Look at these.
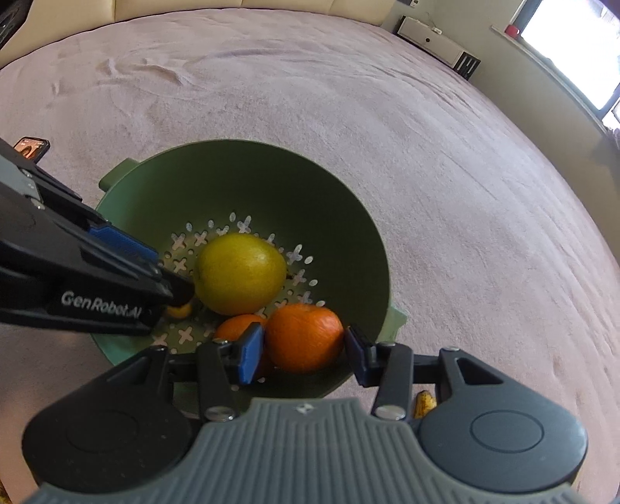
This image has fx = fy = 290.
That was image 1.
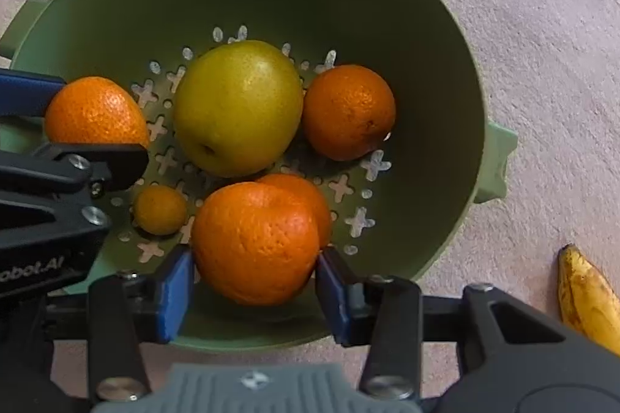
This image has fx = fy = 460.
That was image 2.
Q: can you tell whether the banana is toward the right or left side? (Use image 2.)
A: Right
